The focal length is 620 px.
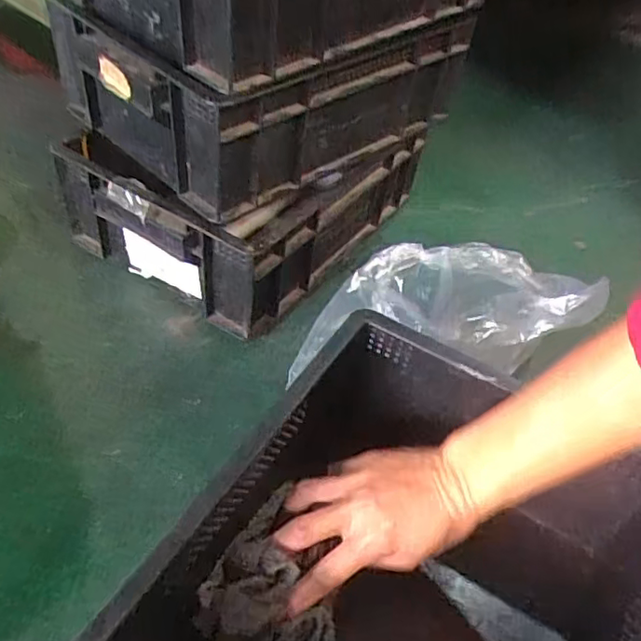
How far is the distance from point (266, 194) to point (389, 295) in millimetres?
158

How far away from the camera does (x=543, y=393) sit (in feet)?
1.186

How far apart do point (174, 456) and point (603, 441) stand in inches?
12.23

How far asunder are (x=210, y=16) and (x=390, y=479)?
32.9cm

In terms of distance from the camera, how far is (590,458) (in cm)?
34.7

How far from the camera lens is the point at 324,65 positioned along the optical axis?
19.06 inches

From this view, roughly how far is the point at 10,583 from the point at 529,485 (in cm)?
34.0

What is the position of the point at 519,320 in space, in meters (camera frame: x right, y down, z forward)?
(0.156, 0.000, 0.483)

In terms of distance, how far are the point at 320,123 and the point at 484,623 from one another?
0.414 meters

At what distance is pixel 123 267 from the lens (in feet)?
2.043

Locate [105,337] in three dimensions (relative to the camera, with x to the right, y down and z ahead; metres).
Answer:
(-0.197, 0.016, 0.565)

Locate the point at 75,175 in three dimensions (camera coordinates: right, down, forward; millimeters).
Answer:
(-235, -139, 591)

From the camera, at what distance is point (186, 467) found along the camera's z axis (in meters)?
0.479

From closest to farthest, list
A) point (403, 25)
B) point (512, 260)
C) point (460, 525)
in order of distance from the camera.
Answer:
point (460, 525), point (403, 25), point (512, 260)

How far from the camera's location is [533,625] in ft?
1.369

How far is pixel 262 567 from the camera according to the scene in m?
0.373

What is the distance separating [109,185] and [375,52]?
0.846 ft

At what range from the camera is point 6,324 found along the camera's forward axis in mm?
558

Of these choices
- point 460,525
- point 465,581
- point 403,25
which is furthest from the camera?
point 403,25

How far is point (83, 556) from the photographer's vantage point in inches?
16.67

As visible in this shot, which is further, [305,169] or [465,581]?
[305,169]

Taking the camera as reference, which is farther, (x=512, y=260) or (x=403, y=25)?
(x=512, y=260)

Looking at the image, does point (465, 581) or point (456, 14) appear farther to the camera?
point (456, 14)
